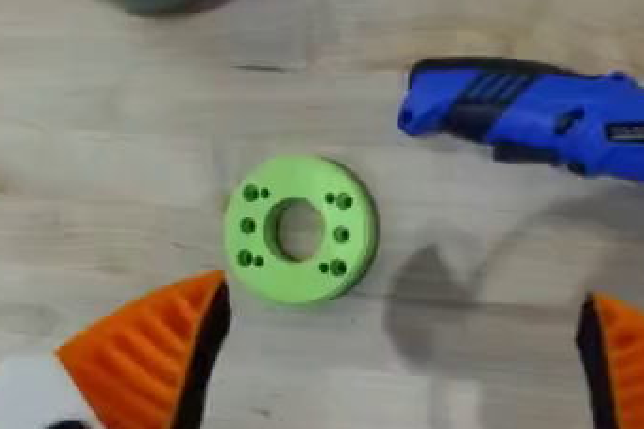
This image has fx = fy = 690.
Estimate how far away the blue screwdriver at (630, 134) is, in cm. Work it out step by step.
Physical size ≈ 4.6 cm
Endpoints: (623, 177), (638, 86)
Size in the image = √((638 − 623)² + (177 − 86)²) = 92 px
Depth = focal length × physical size / size in the image = 690 × 4.6 / 92 = 34.5 cm
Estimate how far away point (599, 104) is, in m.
0.345
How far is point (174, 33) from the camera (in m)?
0.442
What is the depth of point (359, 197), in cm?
39.5
